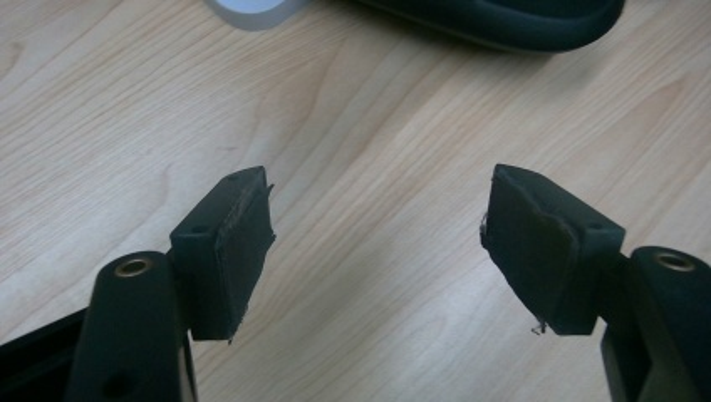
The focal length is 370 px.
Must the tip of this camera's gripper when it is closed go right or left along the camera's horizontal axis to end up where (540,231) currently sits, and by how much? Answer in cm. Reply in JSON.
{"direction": "right", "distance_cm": 3.7}

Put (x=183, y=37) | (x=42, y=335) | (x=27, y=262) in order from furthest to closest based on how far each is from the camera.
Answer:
(x=183, y=37) > (x=27, y=262) > (x=42, y=335)

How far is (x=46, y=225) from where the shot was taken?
154mm

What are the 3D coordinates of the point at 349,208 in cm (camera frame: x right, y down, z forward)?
(-0.3, 0.3, 16.8)

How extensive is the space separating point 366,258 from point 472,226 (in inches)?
2.06

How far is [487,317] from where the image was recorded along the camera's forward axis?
0.529ft

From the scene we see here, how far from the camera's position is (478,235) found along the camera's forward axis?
0.559ft

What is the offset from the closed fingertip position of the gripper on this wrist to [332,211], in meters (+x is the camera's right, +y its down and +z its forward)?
(-0.015, 0.010, 0.059)

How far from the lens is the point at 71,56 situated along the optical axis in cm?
17.4

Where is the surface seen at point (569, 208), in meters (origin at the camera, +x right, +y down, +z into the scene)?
(0.046, 0.002, 0.078)

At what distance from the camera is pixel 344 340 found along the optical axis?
15.3 centimetres

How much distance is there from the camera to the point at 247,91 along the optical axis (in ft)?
0.58

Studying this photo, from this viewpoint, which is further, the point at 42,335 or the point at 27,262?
the point at 27,262

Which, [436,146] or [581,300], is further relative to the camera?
[436,146]

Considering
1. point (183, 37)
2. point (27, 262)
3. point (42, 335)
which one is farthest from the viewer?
point (183, 37)

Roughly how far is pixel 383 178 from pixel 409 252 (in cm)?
3.7

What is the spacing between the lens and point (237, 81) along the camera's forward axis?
179 mm

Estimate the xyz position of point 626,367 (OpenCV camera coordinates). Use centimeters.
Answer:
(4.8, 2.9, 6.3)

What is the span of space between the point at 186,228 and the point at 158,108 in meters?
0.12

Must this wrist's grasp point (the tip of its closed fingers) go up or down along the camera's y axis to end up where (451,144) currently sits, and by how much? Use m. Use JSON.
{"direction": "up", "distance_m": 0.023}

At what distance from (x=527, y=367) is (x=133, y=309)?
0.16m

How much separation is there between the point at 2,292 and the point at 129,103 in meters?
0.09

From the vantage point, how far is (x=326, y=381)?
149 millimetres

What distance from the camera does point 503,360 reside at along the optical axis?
157mm

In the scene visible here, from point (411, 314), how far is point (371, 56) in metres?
0.13

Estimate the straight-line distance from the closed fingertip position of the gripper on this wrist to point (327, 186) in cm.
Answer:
6.4
